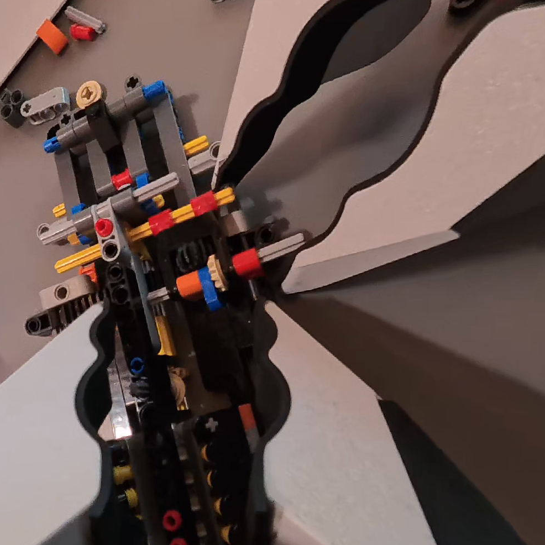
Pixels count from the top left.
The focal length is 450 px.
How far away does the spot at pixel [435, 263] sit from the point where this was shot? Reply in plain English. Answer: It's about 160 millimeters away.
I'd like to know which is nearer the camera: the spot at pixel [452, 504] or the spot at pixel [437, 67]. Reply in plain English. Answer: The spot at pixel [452, 504] sits closer.
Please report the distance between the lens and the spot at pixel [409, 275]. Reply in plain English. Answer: I'd estimate 160 millimeters.
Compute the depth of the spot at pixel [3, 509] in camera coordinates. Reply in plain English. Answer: Maybe 57 millimeters.
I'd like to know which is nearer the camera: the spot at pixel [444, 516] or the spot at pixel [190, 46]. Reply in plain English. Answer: I'd say the spot at pixel [444, 516].
